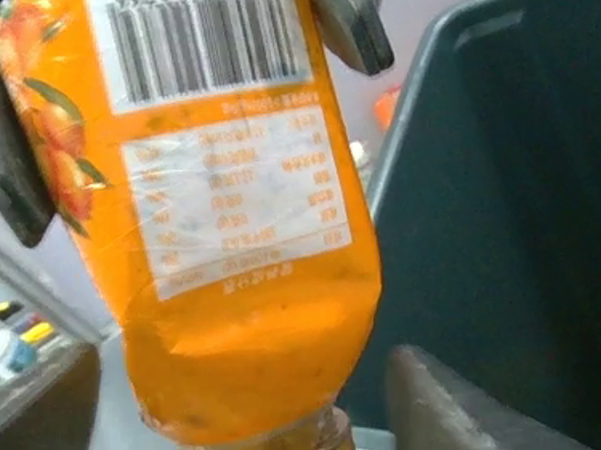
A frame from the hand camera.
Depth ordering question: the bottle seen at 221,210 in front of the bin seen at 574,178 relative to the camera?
yes
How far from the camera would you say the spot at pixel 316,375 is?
~13.0 cm
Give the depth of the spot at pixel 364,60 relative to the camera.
~12.1 cm
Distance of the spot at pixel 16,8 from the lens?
~11.9 cm
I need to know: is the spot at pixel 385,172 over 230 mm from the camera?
yes
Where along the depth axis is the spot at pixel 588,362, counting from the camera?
~50.7 cm
